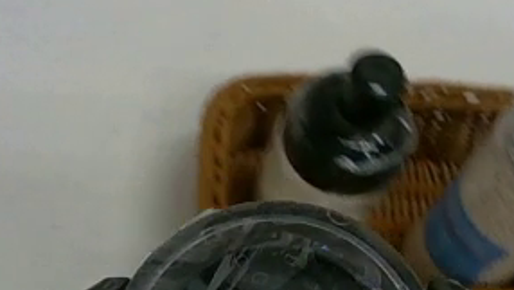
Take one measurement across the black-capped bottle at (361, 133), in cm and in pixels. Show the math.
True span ≈ 6.1 cm
Endpoints: (283, 118), (415, 145)
Span in the image = √((415 - 283)² + (145 - 118)²) = 135 px
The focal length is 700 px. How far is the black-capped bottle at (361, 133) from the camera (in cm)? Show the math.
Distance = focal length · true span / span in the image = 700 · 6.1 / 135 = 31.6 cm
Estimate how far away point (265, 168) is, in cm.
36.6
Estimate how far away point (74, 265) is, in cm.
38.3
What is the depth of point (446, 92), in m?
0.41
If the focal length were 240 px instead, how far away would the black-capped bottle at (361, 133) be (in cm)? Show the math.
Distance = focal length · true span / span in the image = 240 · 6.1 / 135 = 10.8 cm
